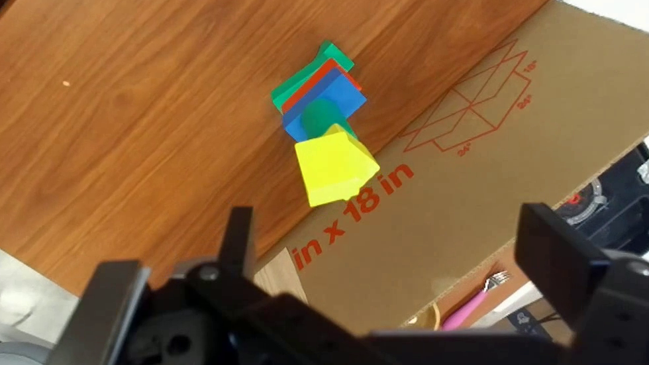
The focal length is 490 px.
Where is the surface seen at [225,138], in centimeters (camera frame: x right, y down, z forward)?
(-9.9, -4.5, 48.2)

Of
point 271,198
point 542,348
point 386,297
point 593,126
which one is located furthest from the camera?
point 271,198

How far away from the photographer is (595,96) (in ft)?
1.322

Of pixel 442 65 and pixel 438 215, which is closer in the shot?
pixel 438 215

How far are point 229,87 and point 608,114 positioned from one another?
32.4cm

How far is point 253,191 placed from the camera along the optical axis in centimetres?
51.2

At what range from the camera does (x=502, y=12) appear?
0.474 meters

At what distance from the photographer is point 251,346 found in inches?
3.60

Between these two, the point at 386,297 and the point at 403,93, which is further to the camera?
the point at 403,93

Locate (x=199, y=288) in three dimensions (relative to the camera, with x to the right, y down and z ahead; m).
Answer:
(-0.028, 0.024, 0.108)

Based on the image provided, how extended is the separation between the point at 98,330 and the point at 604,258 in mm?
121

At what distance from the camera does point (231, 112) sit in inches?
18.57

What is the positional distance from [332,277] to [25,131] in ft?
1.072

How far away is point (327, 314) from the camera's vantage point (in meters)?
0.475

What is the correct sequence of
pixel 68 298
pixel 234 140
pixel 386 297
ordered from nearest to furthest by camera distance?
1. pixel 386 297
2. pixel 234 140
3. pixel 68 298

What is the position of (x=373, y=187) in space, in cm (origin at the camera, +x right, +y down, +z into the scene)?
(5.1, 0.5, 51.8)

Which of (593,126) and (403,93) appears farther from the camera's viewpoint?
(403,93)

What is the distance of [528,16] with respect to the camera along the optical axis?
48.1 cm

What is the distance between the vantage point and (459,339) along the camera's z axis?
97 millimetres

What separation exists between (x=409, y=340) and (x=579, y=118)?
371 mm

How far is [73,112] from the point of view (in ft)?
1.466

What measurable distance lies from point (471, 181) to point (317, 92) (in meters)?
0.172

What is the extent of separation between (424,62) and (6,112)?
39.8 cm
